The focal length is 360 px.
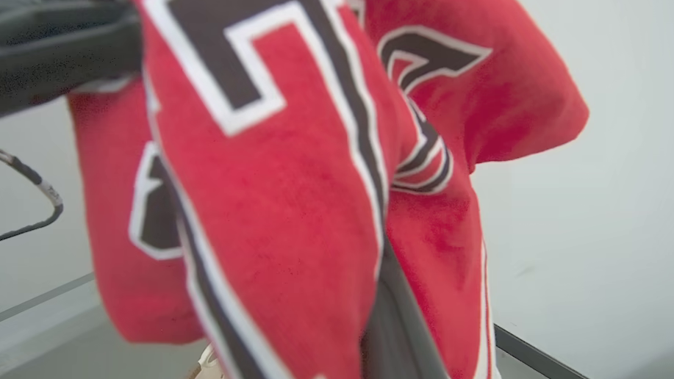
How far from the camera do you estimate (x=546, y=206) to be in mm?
539

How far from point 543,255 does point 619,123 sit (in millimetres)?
217

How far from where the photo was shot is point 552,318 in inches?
23.10

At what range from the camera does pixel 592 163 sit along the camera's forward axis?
0.484 m

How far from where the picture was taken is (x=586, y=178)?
494mm

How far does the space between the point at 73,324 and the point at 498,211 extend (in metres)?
0.807

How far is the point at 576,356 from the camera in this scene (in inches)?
22.88

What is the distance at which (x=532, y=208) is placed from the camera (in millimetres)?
553

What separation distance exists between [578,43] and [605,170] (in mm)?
165

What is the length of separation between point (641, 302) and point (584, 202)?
0.154m

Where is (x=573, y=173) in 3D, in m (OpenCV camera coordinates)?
(0.325, -0.022, 0.503)

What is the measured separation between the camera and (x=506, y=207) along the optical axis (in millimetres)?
575

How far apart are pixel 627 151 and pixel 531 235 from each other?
0.174m

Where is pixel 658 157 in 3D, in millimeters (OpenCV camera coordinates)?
(382, -38, 431)

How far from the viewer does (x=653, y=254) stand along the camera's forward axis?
0.464 metres

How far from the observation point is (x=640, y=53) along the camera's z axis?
41.5 cm

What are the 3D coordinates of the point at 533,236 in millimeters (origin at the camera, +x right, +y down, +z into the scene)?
(302, 71, 565)

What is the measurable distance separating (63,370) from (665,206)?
93.6cm
